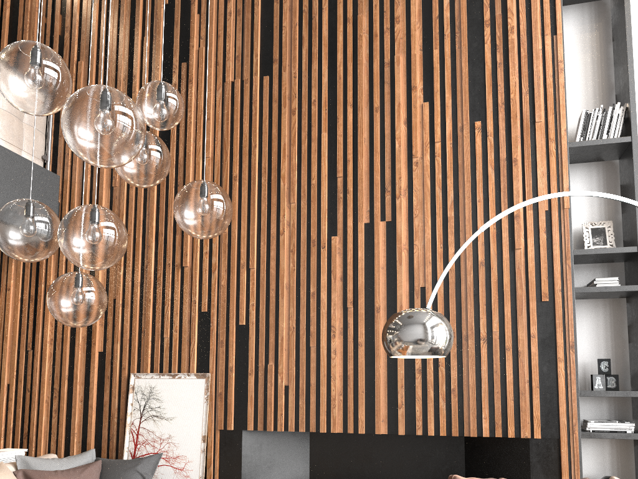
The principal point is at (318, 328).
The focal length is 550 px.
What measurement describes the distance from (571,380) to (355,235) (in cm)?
188

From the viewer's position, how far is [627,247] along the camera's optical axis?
3896 millimetres

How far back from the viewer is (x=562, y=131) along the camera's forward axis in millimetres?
3916

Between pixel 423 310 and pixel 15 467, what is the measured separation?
125 inches

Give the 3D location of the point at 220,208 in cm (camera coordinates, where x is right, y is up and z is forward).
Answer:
(-39, 47, 216)

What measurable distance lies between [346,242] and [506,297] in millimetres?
1264

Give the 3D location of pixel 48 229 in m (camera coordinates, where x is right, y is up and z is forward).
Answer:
(-1.00, 0.37, 2.02)

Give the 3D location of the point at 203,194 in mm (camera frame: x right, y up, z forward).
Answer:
(-452, 522, 2135)

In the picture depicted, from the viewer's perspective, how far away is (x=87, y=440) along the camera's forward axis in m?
4.61

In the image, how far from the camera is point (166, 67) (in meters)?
4.84

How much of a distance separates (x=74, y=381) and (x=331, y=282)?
7.86ft

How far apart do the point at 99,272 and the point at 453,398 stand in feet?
10.4

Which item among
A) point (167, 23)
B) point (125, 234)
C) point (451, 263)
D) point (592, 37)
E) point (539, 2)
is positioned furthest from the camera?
point (167, 23)

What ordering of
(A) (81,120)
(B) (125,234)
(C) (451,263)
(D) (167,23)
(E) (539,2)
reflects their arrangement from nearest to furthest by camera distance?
(A) (81,120) < (B) (125,234) < (C) (451,263) < (E) (539,2) < (D) (167,23)

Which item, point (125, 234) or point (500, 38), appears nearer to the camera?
point (125, 234)

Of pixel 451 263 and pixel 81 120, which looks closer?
pixel 81 120

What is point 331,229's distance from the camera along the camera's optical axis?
4.30 m

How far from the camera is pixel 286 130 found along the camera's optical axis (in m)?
4.45

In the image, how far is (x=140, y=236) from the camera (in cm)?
470

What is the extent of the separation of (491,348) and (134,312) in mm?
2912

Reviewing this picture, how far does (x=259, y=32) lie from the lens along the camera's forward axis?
15.2 ft

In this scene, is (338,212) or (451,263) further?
(338,212)

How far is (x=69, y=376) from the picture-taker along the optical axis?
477cm
